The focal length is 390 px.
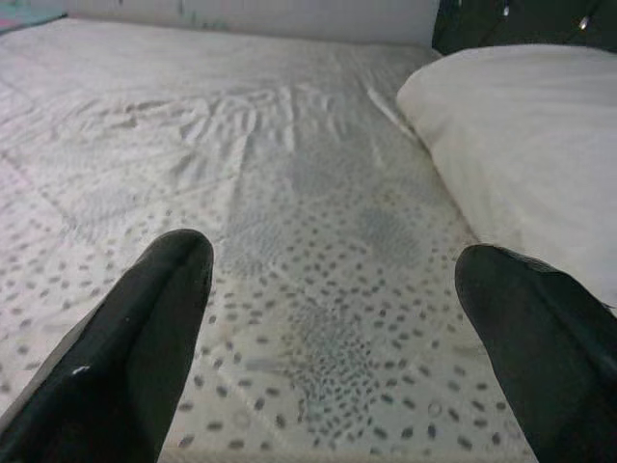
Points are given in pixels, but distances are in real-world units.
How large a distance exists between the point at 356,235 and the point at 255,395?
0.660ft

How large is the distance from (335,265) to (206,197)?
0.565ft

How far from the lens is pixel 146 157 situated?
0.502 metres

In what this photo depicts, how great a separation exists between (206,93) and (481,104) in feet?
1.636

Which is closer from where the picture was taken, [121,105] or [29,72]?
[121,105]

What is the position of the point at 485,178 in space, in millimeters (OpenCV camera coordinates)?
(170, -51, 387)

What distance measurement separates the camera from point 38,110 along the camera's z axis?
1.976 feet

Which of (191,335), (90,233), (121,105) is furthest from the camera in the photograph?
(121,105)

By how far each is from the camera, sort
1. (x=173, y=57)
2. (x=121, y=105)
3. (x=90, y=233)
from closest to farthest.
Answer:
(x=90, y=233) < (x=121, y=105) < (x=173, y=57)

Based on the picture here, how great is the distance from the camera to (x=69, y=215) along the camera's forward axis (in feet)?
1.271

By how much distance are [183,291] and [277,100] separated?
2.316 ft

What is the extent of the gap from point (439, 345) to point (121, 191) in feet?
1.174

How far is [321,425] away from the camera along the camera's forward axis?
0.238m

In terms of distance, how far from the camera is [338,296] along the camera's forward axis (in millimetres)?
328

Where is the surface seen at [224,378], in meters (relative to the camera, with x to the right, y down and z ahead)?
(-0.058, 0.096, 0.257)

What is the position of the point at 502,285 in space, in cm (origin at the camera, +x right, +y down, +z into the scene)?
(4.0, 1.2, 8.4)

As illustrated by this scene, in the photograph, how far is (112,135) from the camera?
0.549 meters

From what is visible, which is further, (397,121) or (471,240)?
(397,121)

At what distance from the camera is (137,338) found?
0.205 feet

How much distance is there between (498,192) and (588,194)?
3.11 inches

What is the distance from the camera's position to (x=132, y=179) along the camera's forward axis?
45.3 centimetres

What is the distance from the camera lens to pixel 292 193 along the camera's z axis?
0.461m

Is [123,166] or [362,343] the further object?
[123,166]
